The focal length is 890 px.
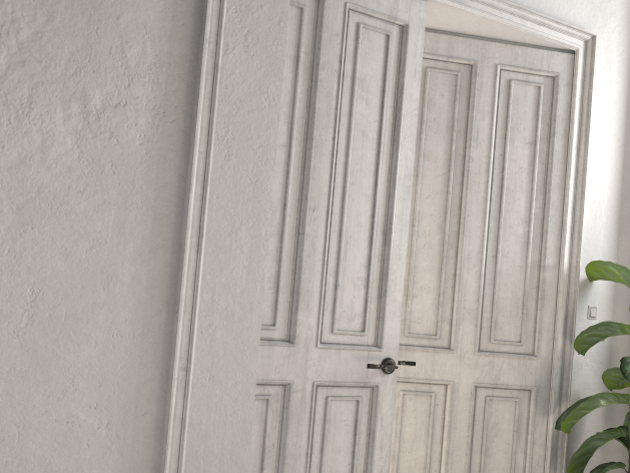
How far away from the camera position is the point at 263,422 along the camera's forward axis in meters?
3.95

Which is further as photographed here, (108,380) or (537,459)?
(537,459)

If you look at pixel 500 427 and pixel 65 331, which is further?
pixel 500 427

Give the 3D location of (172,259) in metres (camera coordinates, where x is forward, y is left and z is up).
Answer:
(3.71, 0.58, -0.09)

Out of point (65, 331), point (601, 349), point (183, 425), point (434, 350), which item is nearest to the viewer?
point (65, 331)

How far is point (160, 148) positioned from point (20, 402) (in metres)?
1.13

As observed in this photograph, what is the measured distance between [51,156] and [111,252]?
1.40ft

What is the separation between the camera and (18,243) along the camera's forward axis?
11.1 ft

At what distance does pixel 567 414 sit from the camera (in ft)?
15.5

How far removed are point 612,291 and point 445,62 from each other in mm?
1662

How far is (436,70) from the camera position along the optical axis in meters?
4.90

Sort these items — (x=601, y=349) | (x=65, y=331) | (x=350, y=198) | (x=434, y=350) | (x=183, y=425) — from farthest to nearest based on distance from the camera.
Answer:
(x=601, y=349)
(x=434, y=350)
(x=350, y=198)
(x=183, y=425)
(x=65, y=331)

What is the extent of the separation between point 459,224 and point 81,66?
224 centimetres

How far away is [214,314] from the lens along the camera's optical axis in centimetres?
380

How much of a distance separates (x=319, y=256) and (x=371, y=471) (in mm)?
1076

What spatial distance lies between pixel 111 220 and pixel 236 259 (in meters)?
0.57

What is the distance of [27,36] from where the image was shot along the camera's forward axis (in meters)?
3.43

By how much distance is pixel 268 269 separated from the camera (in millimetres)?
3984

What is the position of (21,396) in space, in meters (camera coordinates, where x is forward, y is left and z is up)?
(3.38, 1.09, -0.60)

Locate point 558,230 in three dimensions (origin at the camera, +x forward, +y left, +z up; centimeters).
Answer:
(493, -137, 3)

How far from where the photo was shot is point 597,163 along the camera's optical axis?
16.7 feet

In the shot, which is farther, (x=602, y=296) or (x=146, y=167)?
(x=602, y=296)

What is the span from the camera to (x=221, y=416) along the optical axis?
3.80 m
